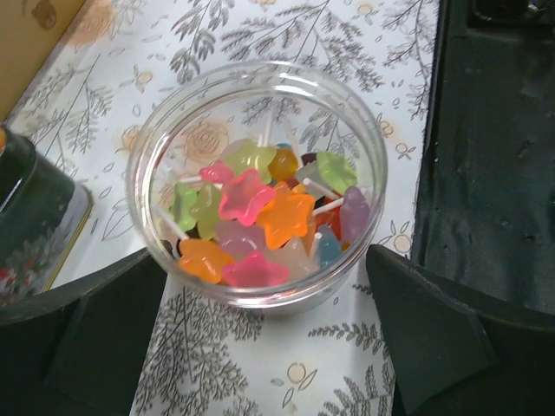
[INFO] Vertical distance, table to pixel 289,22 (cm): 0.0
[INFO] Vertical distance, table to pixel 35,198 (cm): 3.5
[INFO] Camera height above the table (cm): 15.2
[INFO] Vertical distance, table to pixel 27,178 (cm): 4.3
